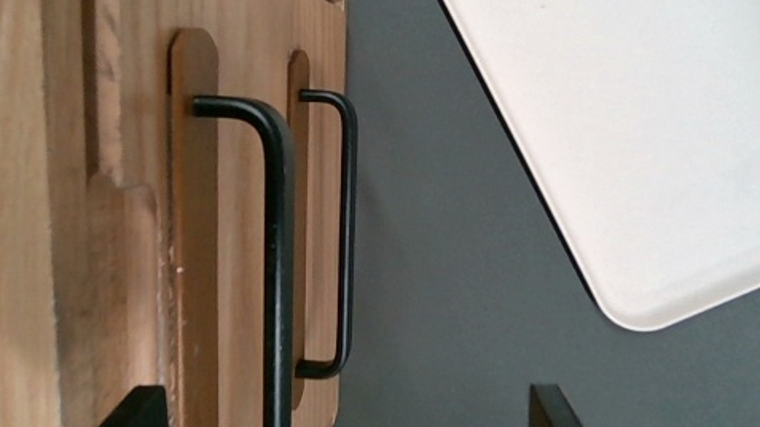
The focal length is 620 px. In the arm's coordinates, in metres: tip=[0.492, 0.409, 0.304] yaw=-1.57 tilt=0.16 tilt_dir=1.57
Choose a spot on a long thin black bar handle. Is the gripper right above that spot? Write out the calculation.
Long thin black bar handle: at (279, 419)
Spot straight below the gripper: (436, 201)
Offset right in the picture: about -0.032 m
Offset up in the picture: about -0.031 m
Picture right, in the arm's axes = (cos(yaw), sin(yaw)) = (cos(-1.57), sin(-1.57)) = (0.001, -1.000)
Picture up, in the arm's axes = (-sin(yaw), cos(yaw)) = (1.000, 0.001)
Move = offset right * picture right + offset up * picture up = -0.032 * (0.001, -1.000) + (-0.031) * (1.000, 0.001) = (-0.031, 0.032) m
Target = tip + move = (0.492, 0.409) + (-0.031, 0.032) = (0.461, 0.441) m
Distance to move = sqrt((-0.031)^2 + 0.032^2) = 0.045 m
Lined up (within 0.02 m)? 0.045 >= 0.02, so no
